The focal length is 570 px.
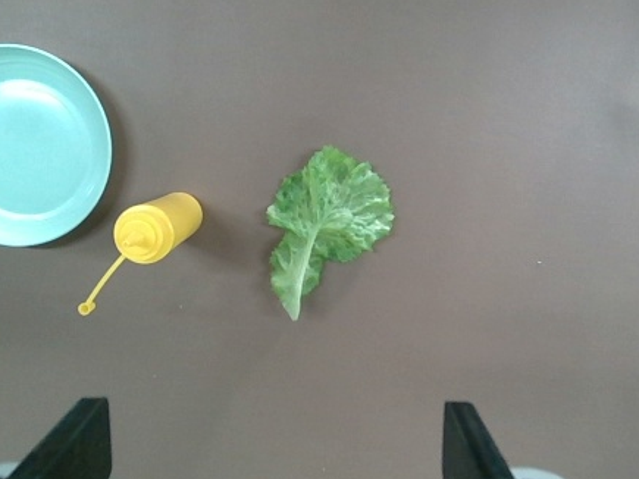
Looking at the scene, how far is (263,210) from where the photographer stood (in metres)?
0.59

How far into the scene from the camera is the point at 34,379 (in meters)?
0.62

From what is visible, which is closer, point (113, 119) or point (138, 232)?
point (138, 232)

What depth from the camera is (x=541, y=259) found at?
1.963 ft

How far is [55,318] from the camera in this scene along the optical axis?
0.61m

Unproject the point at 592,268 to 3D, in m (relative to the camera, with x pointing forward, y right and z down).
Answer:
(0.600, 0.288, 0.030)

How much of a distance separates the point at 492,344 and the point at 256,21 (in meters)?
0.42

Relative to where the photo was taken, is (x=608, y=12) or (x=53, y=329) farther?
(x=53, y=329)

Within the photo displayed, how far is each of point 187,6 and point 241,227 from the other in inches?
9.01

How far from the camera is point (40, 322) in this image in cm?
61.1

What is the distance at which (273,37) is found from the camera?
1.840 feet

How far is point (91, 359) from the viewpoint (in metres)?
0.62

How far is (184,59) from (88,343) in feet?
1.04

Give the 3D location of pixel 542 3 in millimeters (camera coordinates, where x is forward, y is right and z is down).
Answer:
(555, 224, -237)

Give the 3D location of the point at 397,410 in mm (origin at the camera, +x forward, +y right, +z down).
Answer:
(626, 84, 185)

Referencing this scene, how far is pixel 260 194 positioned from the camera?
23.16 inches

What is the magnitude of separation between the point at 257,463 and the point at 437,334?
0.797ft

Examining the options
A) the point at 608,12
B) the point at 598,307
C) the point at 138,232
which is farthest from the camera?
the point at 598,307

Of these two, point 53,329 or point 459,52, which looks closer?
point 459,52

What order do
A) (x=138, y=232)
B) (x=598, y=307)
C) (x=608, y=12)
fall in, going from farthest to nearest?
(x=598, y=307) > (x=608, y=12) > (x=138, y=232)

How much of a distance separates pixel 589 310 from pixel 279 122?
38.3cm

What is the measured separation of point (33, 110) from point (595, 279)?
1.997ft

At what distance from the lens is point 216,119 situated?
0.57 metres
